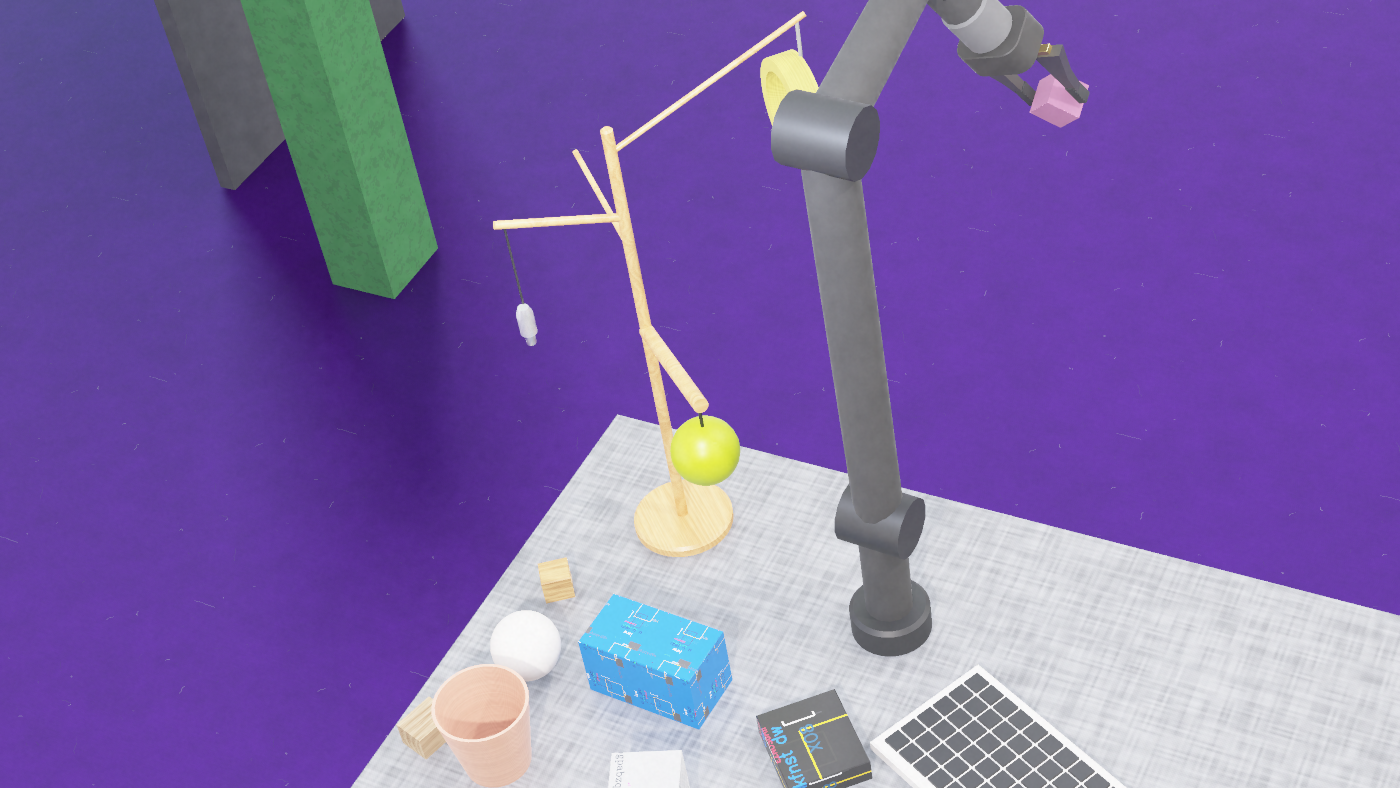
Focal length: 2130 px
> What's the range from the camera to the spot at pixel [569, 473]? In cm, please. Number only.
328
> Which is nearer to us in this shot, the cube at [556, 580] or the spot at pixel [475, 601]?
cube at [556, 580]
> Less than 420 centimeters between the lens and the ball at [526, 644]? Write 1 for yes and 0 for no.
1
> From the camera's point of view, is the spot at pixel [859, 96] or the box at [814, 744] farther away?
box at [814, 744]
